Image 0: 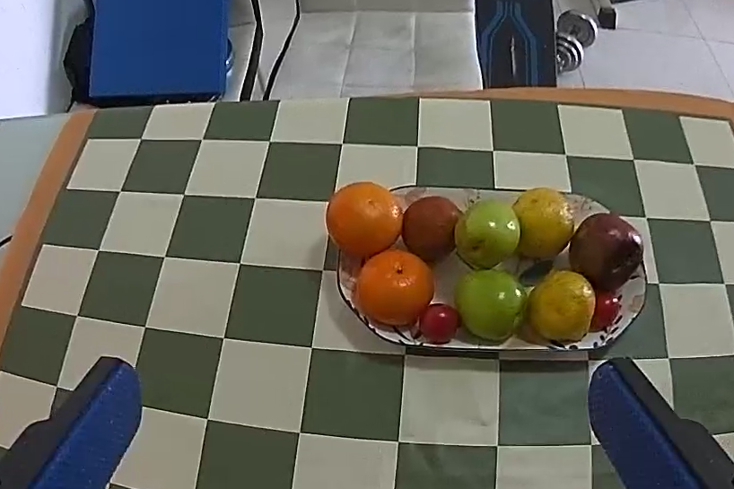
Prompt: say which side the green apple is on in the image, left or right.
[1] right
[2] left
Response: [1]

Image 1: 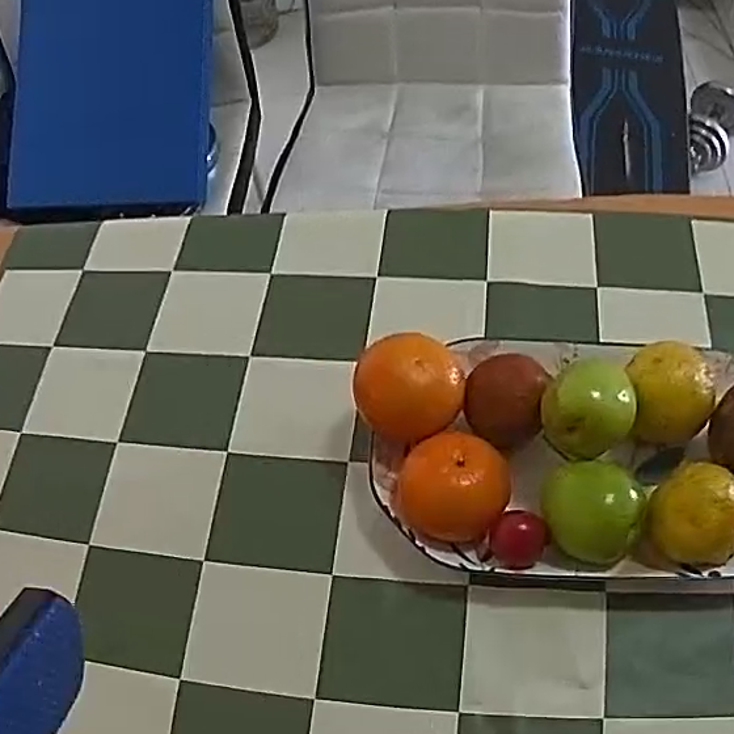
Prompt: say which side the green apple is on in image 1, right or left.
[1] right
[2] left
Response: [1]

